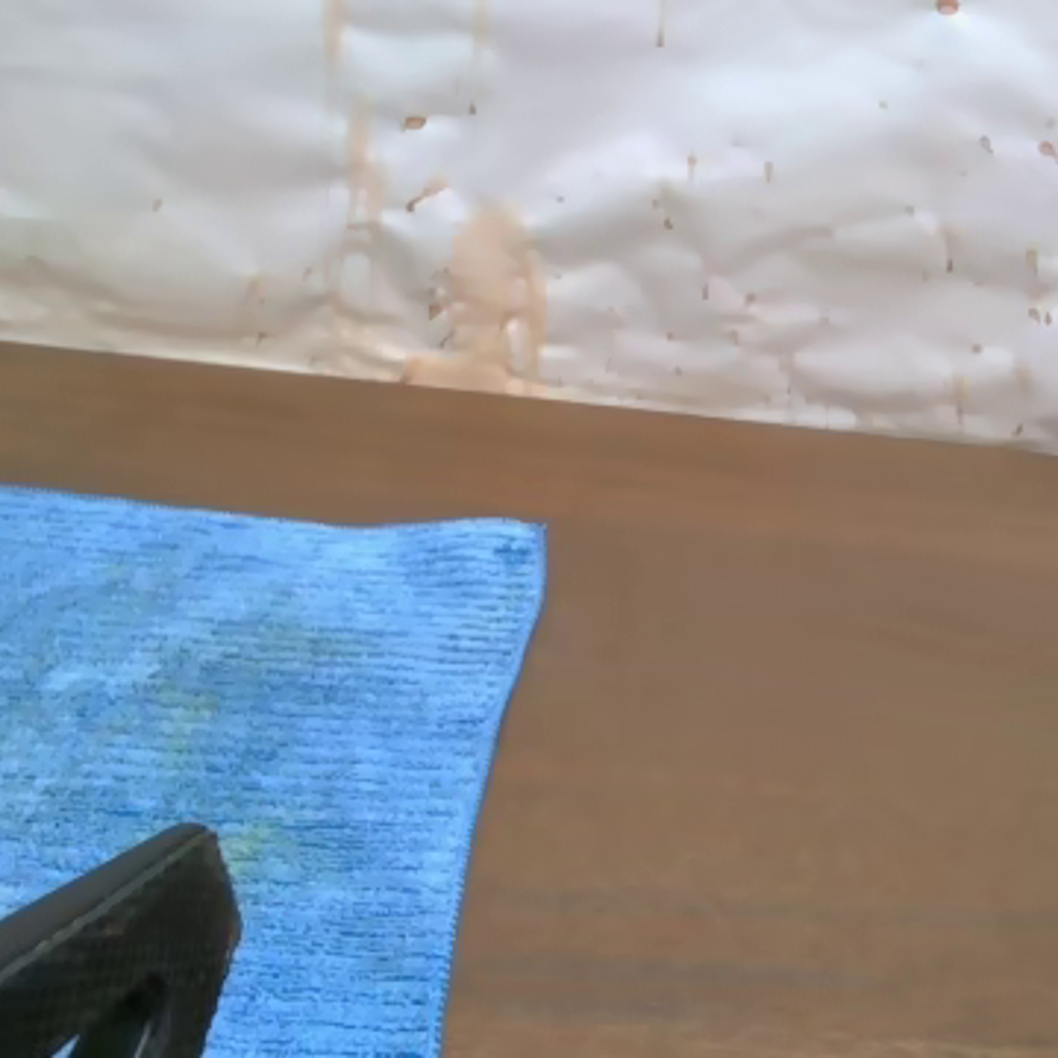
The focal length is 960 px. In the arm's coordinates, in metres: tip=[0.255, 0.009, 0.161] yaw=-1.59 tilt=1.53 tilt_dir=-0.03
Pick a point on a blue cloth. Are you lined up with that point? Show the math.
Blue cloth: at (63, 674)
Where the gripper would land if it went straight down: below the image
Gap right in the image ≈ -0.217 m
Gap up in the image ≈ 0.195 m
Image right, in the arm's axes = (cos(yaw), sin(yaw)) = (cos(-1.59), sin(-1.59)) = (-0.019, -1.000)
Image up, in the arm's axes = (-sin(yaw), cos(yaw)) = (1.000, -0.019)
Move = gap right * image right + gap up * image up = -0.217 * (-0.019, -1.000) + 0.195 * (1.000, -0.019) = (0.199, 0.213) m
Target = tip + move = (0.255, 0.009) + (0.199, 0.213) = (0.454, 0.222) m
Distance to move = sqrt(0.199^2 + 0.213^2) = 0.291 m
Lined up (within 0.02 m)? 0.291 >= 0.02, so no
